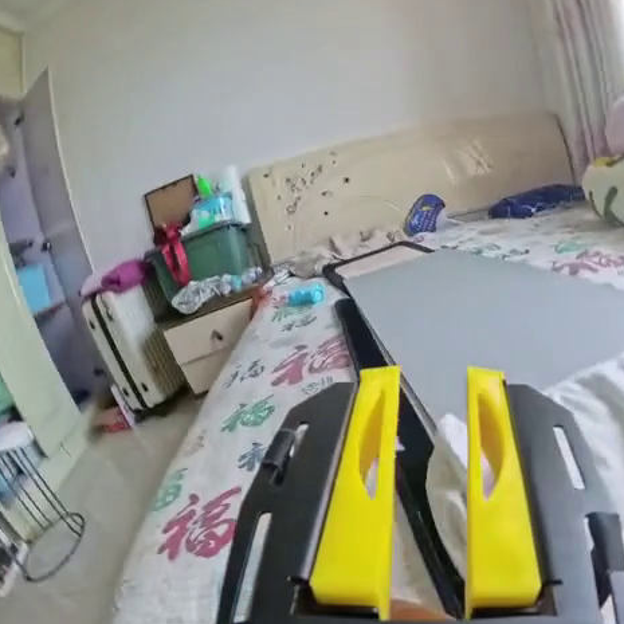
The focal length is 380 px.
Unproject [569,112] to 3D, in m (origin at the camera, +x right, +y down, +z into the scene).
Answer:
(1.925, -1.725, 2.328)

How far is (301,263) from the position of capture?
2.489 metres

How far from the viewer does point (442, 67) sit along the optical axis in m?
2.705

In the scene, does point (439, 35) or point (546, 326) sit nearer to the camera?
point (546, 326)

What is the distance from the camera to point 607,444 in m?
0.340

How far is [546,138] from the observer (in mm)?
2718

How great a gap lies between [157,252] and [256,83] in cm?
151.3

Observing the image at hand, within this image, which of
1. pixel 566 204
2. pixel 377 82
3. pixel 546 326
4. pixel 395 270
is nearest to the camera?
pixel 546 326

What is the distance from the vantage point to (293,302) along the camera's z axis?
1833mm

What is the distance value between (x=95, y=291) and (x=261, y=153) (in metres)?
1.603

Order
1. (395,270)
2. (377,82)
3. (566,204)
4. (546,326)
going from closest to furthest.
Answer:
(546,326), (395,270), (566,204), (377,82)

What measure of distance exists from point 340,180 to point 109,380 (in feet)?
7.840

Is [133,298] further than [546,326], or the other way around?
[133,298]

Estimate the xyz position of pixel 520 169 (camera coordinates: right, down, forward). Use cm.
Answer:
(169.0, -128.6, 277.0)

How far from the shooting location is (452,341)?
30.53 inches

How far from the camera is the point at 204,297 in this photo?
2483mm

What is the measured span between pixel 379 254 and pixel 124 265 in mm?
1903

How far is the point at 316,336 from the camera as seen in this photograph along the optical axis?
1.264 metres

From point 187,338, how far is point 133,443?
3.057 ft

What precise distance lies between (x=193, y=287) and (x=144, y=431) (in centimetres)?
114.9

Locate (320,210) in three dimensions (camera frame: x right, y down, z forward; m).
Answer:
(0.040, -0.790, 2.922)

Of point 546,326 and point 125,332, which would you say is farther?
point 125,332

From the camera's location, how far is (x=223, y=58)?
9.103 ft
